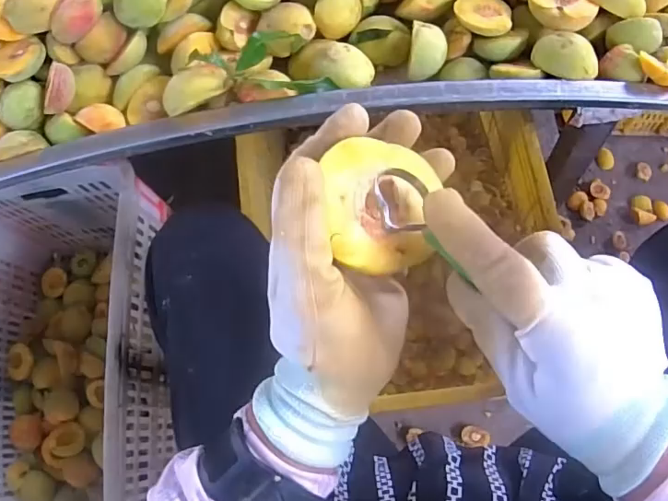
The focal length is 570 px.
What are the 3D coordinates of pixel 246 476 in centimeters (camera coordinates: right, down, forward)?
(-4.4, 11.3, 26.6)

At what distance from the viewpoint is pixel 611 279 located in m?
0.238

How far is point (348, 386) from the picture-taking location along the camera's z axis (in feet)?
0.857

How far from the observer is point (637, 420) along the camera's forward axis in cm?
21.9

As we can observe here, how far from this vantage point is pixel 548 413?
9.09 inches

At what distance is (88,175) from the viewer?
711 millimetres

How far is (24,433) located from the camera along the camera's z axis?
2.714 ft

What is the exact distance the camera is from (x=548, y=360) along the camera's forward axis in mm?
225

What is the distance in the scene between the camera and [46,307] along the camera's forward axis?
92.5 cm

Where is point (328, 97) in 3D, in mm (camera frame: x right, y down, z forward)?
(-4, -134, 480)

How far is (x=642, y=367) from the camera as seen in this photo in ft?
0.738

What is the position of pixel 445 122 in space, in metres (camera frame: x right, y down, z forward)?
(0.181, -0.215, 0.904)
